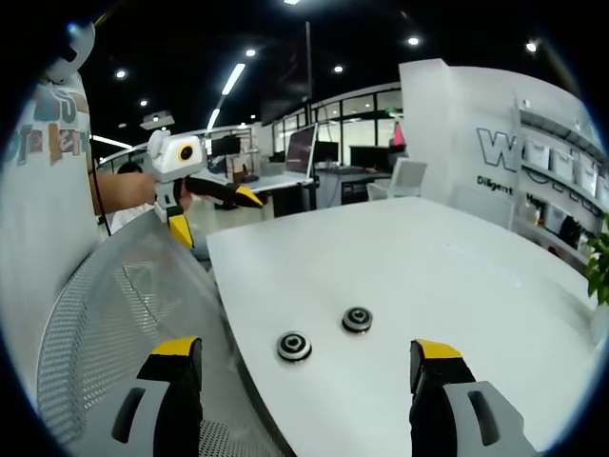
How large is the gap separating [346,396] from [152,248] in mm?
344

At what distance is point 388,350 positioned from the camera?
0.224 metres

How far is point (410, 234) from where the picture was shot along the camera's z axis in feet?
1.881

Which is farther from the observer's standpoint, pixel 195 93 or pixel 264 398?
pixel 195 93

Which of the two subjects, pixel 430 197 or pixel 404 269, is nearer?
pixel 404 269

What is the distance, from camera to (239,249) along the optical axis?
49.5 centimetres

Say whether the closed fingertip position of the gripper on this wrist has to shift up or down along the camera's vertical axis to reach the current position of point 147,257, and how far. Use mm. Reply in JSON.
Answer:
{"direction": "up", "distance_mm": 38}

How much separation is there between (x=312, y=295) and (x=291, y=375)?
15.4 cm

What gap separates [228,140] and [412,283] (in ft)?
11.024

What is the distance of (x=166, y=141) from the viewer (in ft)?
0.665

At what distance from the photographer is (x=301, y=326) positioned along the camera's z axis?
27.4cm

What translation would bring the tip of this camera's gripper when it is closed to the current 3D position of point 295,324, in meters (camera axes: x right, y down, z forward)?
(-0.021, 0.058, 0.153)

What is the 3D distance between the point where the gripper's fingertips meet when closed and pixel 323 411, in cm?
12.0

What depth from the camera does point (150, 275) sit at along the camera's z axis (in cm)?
24.1

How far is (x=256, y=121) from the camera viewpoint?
13.539 ft

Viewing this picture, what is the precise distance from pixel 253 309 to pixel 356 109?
3.768m

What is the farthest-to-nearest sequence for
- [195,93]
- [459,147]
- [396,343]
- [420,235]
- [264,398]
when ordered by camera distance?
[195,93] → [459,147] → [420,235] → [396,343] → [264,398]

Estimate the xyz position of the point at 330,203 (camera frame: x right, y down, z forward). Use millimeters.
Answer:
(264, -433, 2178)

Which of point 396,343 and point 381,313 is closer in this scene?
point 396,343

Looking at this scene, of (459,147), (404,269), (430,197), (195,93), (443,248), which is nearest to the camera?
(404,269)

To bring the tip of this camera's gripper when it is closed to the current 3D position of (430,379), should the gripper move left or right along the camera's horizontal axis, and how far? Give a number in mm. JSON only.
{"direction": "right", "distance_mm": 50}

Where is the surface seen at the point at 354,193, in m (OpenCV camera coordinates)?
(0.519, -0.532, 2.106)

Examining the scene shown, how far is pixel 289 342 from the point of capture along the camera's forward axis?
226 mm

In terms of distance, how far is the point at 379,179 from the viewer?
214.1 cm

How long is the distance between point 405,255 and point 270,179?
70.9 centimetres

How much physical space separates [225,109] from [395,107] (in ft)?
10.814

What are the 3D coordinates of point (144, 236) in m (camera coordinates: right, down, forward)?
(-0.253, -0.009, 0.239)
